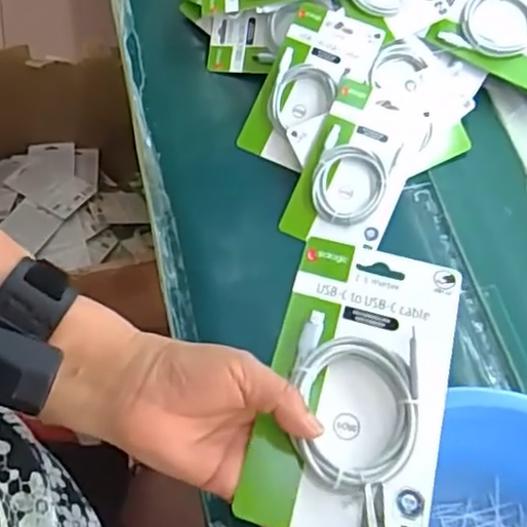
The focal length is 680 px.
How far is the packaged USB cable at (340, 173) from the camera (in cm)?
71.3
